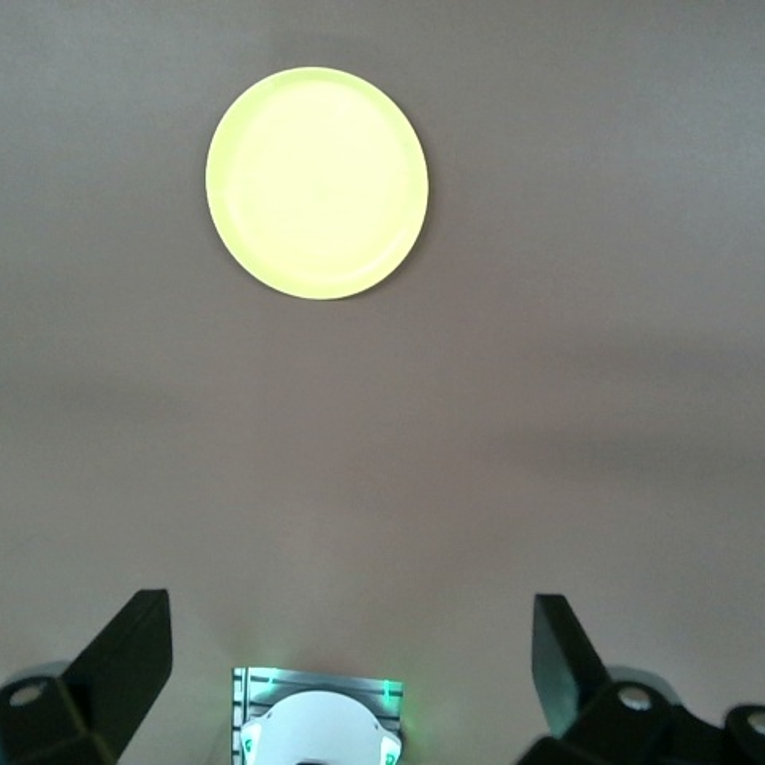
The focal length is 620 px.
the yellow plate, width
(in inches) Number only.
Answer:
7.4
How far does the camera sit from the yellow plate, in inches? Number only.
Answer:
20.6
